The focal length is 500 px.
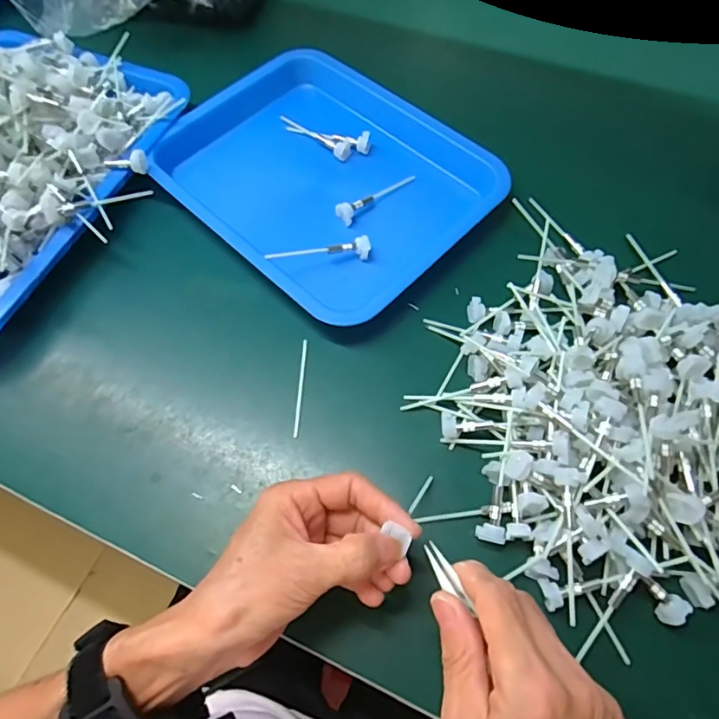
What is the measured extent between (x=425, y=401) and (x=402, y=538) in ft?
0.403

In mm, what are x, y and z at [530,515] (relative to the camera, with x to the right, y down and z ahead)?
(111, 101, 325)

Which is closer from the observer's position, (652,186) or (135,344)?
(135,344)

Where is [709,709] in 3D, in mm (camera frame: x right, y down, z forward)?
(202, 202, 290)

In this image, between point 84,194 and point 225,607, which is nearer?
point 225,607

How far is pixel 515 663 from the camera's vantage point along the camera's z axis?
20.3 cm

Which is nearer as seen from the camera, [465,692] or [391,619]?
[465,692]

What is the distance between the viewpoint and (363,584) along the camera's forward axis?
27.2cm

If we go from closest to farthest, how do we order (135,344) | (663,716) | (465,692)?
(465,692)
(663,716)
(135,344)

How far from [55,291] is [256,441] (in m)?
0.233

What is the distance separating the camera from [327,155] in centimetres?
49.1

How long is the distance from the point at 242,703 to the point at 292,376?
0.890ft

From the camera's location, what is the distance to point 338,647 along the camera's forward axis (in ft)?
0.994

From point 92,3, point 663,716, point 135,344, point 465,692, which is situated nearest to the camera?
point 465,692

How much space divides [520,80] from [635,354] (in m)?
0.521

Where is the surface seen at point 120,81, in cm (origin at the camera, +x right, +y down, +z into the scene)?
(-23.8, -27.7, 50.1)

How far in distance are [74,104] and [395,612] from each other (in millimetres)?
489

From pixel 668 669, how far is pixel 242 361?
34.2cm

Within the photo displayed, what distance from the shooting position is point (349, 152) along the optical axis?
1.578 ft

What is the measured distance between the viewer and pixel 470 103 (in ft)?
2.433

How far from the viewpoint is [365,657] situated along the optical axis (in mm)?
300

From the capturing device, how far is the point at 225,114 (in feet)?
1.653

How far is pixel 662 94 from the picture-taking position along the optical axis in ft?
1.899
